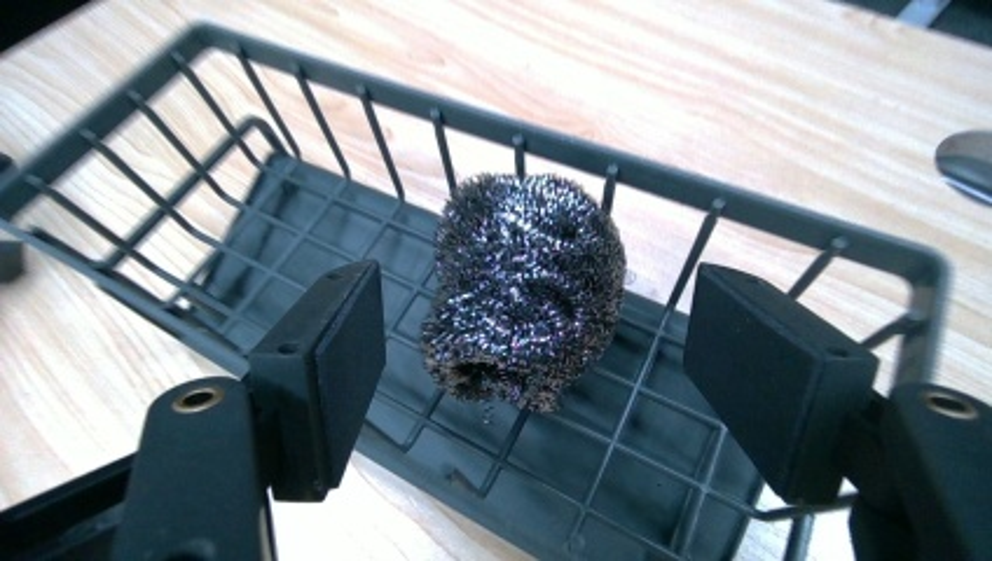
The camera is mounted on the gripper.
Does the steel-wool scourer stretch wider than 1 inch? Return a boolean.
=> true
